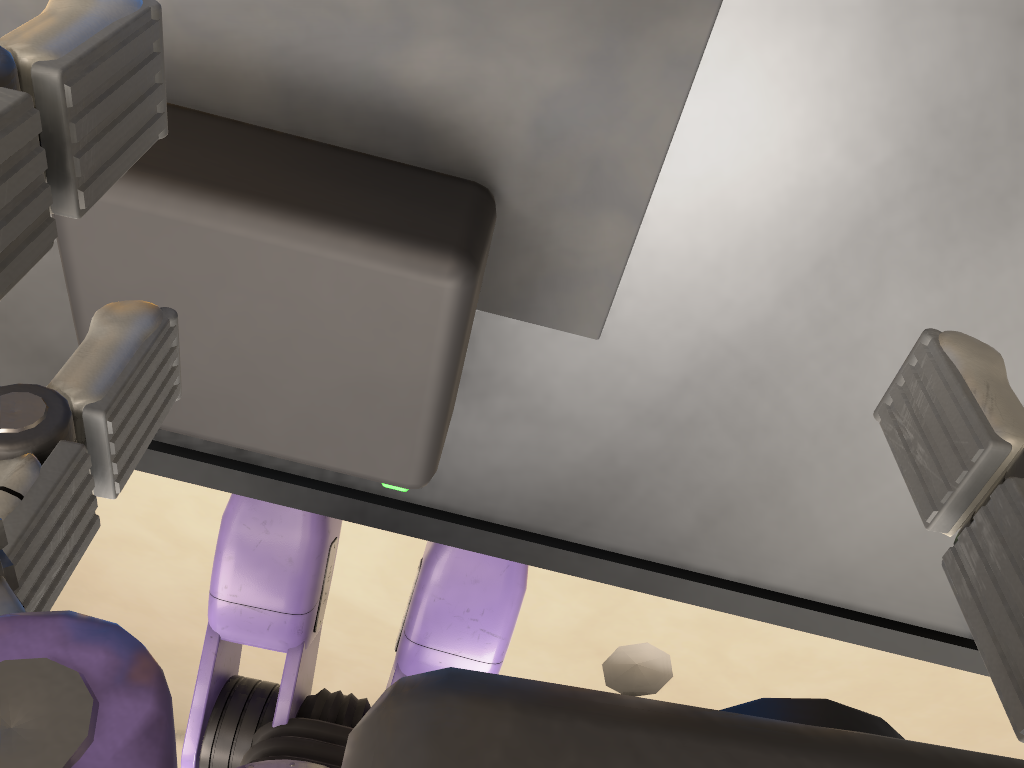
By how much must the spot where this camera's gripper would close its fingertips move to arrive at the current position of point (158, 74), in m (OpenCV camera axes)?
(-0.058, -0.031, -0.025)

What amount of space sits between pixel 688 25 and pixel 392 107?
0.098 metres

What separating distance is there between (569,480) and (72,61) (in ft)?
1.080

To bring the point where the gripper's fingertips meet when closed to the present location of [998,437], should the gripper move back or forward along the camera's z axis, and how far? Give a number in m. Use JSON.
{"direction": "back", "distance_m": 0.023}

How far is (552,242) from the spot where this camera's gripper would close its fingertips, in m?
0.171

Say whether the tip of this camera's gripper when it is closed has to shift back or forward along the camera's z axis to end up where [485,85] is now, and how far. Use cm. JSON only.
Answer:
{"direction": "forward", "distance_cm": 12.9}

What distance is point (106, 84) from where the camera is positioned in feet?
0.374

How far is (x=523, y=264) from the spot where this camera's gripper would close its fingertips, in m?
0.178

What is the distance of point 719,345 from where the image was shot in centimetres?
34.5

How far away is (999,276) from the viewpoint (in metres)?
0.305

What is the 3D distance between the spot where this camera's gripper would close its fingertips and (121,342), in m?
0.072

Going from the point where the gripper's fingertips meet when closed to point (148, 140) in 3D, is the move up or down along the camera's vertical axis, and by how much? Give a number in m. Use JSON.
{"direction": "up", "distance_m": 0.021}

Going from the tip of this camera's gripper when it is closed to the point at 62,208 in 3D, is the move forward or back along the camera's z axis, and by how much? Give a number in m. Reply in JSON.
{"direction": "back", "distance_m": 0.040}

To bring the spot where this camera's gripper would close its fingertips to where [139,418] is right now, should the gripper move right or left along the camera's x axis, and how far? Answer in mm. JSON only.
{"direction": "left", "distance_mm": 70}

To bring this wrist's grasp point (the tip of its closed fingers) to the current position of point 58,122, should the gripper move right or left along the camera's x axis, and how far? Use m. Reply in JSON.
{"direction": "left", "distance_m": 0.061}

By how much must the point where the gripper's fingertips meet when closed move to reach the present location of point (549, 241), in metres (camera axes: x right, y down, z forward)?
(0.007, -0.037, 0.166)

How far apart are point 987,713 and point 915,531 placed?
6.355ft

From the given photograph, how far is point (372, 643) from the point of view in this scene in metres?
2.176

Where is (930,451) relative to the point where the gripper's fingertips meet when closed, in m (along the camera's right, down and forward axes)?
(0.062, 0.026, -0.010)

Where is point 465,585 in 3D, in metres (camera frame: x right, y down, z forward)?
(-0.043, 0.188, 0.819)
